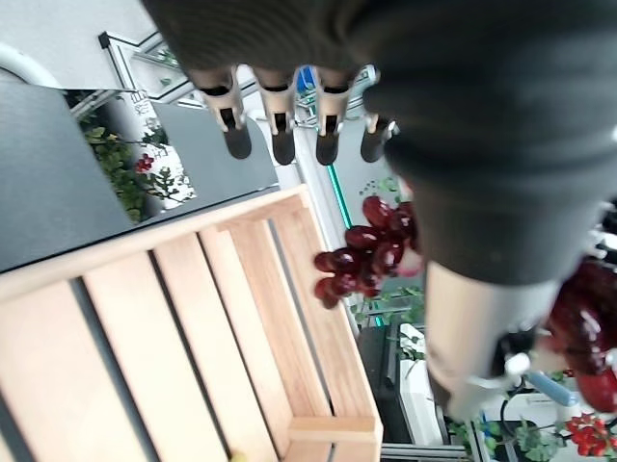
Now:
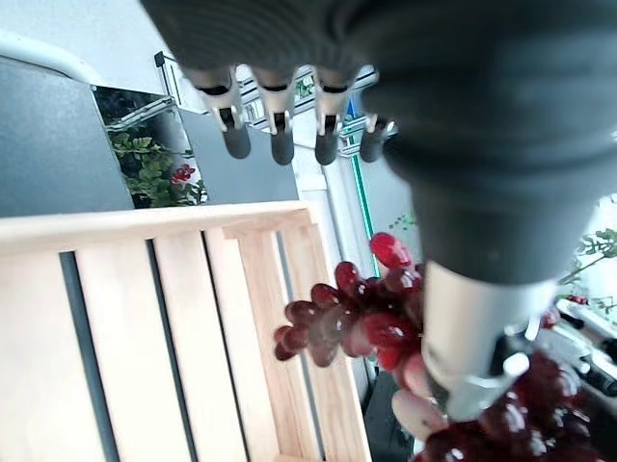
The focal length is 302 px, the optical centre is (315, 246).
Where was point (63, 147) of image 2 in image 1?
[46, 161]
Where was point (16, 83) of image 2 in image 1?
out of view
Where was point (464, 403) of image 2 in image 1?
on the gripper
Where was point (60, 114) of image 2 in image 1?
[36, 124]
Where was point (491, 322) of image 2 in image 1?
on the gripper
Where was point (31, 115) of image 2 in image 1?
[8, 131]
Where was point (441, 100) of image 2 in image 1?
on the gripper
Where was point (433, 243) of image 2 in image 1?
on the gripper
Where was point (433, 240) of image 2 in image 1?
on the gripper
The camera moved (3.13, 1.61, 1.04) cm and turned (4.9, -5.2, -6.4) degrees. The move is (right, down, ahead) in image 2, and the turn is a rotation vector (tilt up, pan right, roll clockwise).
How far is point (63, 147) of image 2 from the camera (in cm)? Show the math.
In image 1: (46, 161)
Lens distortion: small
With the camera's turn undone = (46, 161) rotated by (-4.9, 5.2, 6.4) degrees = (105, 168)
Disparity in x = 105 - 63 = 42 px
Pixels from centre = 105 - 315 = -210 px
Depth = (focal length * move right - pixels from centre * move ahead) / disparity = (302 * 3.13 - (-210) * 1.04) / 42 = (945.26 - (-218.4)) / 42 = 1163.66 / 42 = 27.7 cm
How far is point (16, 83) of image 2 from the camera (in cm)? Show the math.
In image 1: out of view, so can't triangulate
Estimated depth: about 25.2 cm
